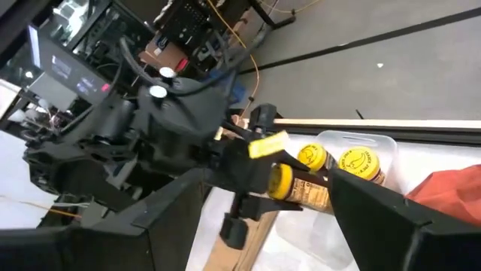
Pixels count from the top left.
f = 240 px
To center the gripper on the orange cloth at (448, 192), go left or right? right
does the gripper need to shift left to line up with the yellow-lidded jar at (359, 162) No
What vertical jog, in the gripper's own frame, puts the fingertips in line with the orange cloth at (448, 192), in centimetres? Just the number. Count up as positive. -12.0
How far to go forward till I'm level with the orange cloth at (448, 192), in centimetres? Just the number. 17.0
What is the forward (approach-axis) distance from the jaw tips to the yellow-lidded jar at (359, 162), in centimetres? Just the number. 18.7
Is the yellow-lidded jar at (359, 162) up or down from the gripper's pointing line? down
